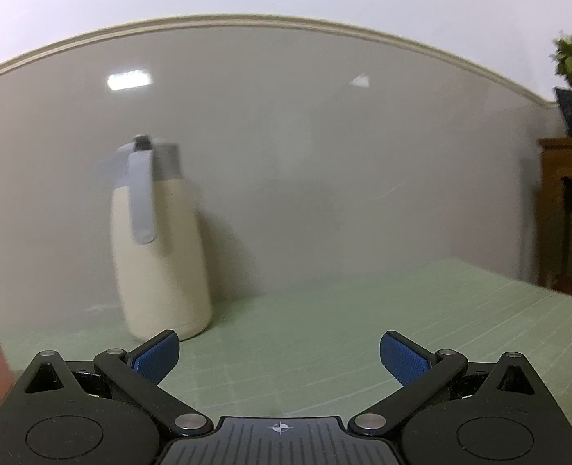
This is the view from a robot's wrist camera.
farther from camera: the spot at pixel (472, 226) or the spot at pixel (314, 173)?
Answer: the spot at pixel (472, 226)
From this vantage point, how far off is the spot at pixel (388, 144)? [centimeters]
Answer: 60.7 cm
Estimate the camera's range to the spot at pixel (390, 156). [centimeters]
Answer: 61.0 cm
